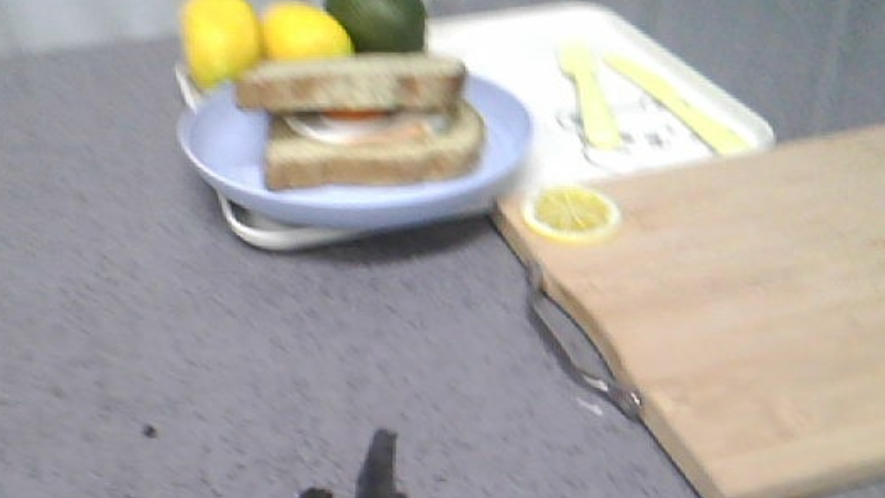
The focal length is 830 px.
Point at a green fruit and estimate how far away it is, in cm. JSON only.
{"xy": [384, 22], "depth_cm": 63.6}
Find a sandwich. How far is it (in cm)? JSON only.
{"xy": [369, 119], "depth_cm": 51.9}
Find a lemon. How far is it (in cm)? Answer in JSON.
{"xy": [219, 22], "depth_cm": 60.9}
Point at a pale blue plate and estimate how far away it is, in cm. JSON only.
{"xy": [222, 138], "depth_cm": 55.4}
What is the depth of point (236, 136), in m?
0.560
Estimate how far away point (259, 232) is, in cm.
48.8
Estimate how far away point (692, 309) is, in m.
0.428
